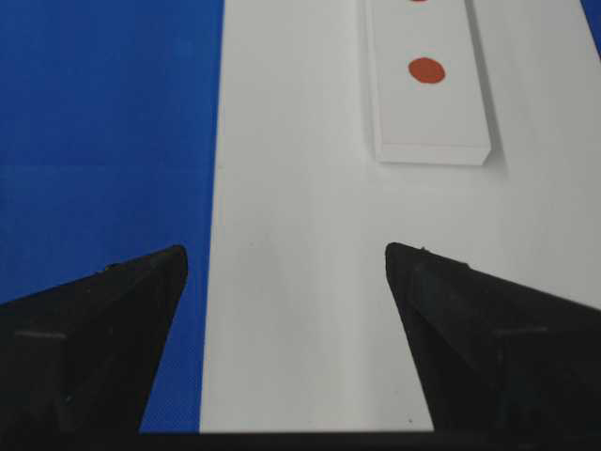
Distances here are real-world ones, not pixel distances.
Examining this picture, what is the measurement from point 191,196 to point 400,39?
14.6cm

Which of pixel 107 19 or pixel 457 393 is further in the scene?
pixel 107 19

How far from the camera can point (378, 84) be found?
1.069 ft

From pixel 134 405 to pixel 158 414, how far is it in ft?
0.475

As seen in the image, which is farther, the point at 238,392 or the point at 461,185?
the point at 461,185

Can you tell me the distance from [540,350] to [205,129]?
10.78 inches

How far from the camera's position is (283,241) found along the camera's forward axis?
0.952 feet

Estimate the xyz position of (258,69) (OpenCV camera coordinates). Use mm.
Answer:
(-22, -93, 346)

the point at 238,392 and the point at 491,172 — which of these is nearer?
the point at 238,392

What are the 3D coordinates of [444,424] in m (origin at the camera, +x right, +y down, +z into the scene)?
(0.029, 0.038, 0.122)

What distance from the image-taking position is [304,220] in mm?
296

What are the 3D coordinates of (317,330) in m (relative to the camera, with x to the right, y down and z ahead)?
(0.009, 0.042, 0.269)

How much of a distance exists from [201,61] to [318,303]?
0.167 metres

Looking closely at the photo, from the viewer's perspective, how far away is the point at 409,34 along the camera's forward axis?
34.3cm

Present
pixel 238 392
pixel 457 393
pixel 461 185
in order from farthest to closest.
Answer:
pixel 461 185 → pixel 238 392 → pixel 457 393

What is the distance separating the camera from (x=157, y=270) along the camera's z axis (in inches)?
4.81

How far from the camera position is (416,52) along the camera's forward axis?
334 millimetres

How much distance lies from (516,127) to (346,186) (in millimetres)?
99

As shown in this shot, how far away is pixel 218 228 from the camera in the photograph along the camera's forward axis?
294 mm

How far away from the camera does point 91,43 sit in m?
0.365

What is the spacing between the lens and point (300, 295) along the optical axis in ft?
0.908

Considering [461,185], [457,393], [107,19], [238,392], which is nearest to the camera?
[457,393]

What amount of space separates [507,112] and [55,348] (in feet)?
0.979
